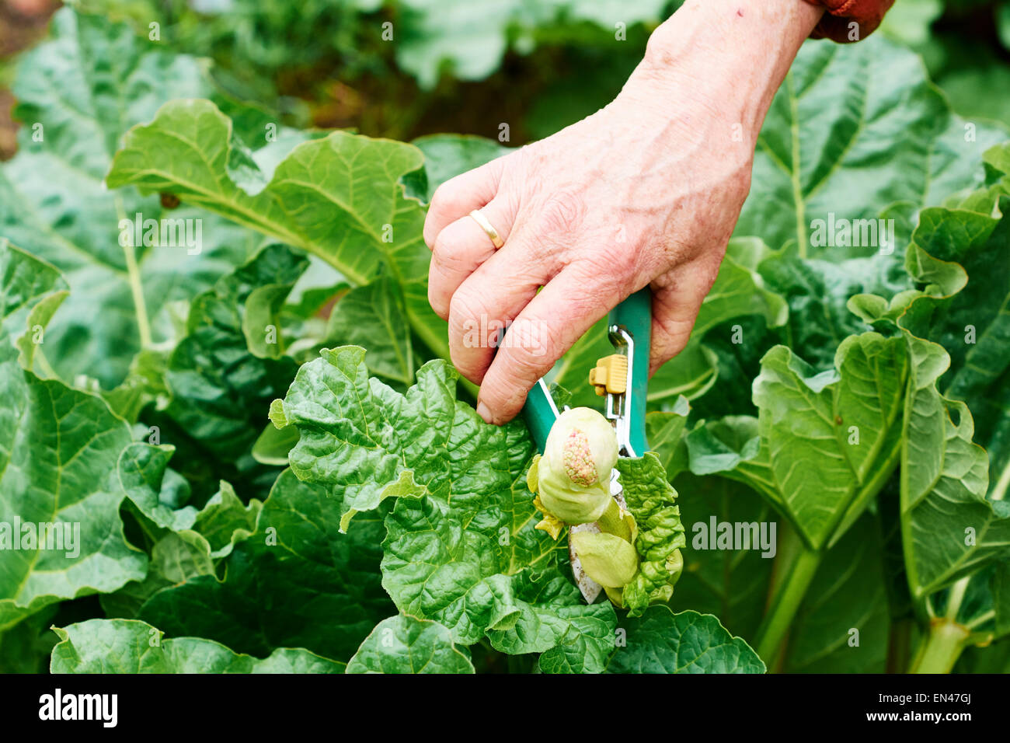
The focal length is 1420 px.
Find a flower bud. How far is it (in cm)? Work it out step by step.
Pixel: (578, 466)
Edge pixels: (569, 523), (586, 407)
Apparent size = √((586 − 569)² + (523 − 407)²) = 117 px
Real size ≈ 4.8 cm
Distance = focal length × real size ÷ apparent size = 1420 × 4.8 ÷ 117 = 58.3 cm
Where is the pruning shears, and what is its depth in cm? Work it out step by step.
Pixel: (616, 396)
Edge pixels: (579, 591), (635, 293)
Apparent size = √((635 − 579)² + (591 − 293)²) = 303 px
Real size ≈ 14.0 cm
Distance = focal length × real size ÷ apparent size = 1420 × 14.0 ÷ 303 = 65.6 cm
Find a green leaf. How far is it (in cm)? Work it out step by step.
Pixel: (298, 197)
Edge pixels: (134, 127), (428, 252)
Apparent size = √((428 − 134)² + (252 − 127)²) = 319 px
Real size ≈ 17.4 cm
Distance = focal length × real size ÷ apparent size = 1420 × 17.4 ÷ 319 = 77.5 cm
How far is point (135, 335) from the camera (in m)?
0.965
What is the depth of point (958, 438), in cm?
69.4
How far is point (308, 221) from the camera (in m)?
0.793
